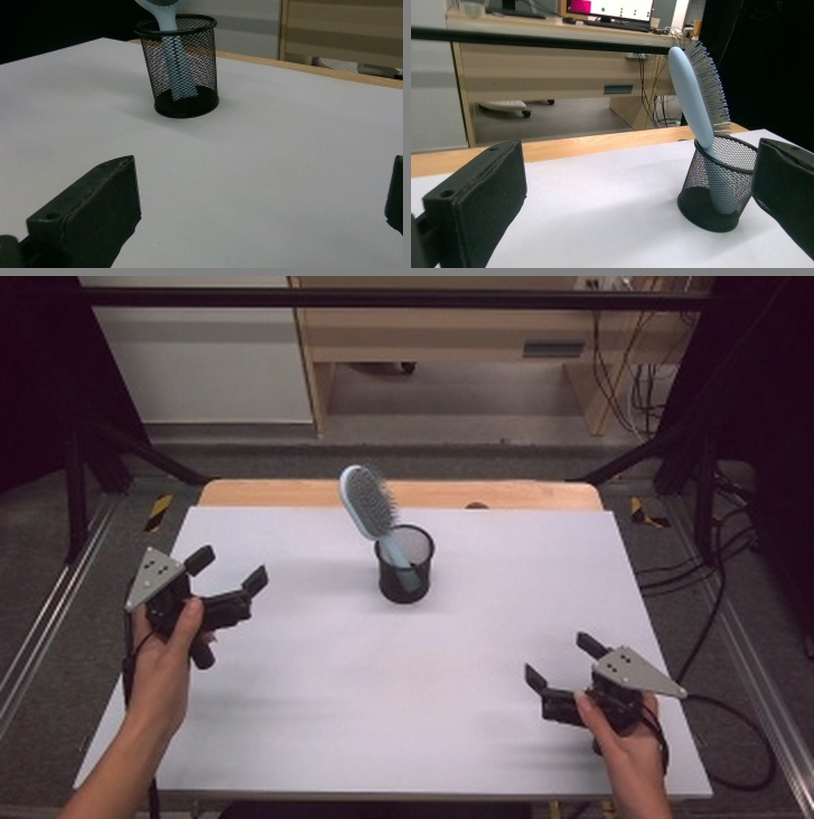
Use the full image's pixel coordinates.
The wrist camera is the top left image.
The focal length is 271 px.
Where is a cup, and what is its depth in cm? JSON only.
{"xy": [182, 66], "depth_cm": 28.6}
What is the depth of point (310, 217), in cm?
19.6
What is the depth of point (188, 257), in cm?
17.3
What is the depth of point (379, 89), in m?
0.37
